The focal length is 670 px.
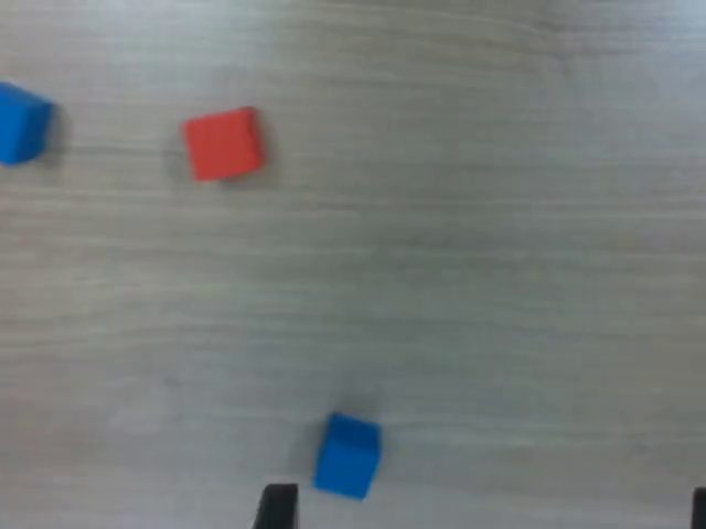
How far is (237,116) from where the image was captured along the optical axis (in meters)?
0.267

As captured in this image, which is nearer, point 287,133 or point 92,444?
point 287,133

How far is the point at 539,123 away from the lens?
28.9cm

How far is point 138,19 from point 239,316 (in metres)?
0.136

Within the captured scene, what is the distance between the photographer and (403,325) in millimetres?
314

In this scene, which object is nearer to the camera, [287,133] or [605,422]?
[287,133]

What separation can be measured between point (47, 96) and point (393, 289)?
172 mm

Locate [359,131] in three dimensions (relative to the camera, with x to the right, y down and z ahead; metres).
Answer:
(0.003, -0.059, 0.292)

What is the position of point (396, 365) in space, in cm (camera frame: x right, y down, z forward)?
(2.1, 4.7, 32.0)

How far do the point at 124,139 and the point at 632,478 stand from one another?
28.6 centimetres

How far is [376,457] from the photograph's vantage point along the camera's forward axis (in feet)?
0.992

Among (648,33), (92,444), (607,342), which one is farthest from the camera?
(92,444)

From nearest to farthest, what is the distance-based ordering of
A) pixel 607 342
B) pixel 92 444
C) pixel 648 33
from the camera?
pixel 648 33, pixel 607 342, pixel 92 444

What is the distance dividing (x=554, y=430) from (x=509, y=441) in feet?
0.072

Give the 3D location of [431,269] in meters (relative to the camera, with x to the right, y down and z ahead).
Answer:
(0.037, 0.001, 0.307)

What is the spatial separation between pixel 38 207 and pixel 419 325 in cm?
18.1

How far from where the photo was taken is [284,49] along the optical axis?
0.284 metres

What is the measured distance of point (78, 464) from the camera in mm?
339

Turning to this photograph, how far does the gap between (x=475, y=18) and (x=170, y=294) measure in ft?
0.594

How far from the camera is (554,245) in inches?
11.88

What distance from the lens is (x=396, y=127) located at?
0.291 metres

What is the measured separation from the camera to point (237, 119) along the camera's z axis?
267 mm

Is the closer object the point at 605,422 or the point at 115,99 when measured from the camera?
the point at 115,99
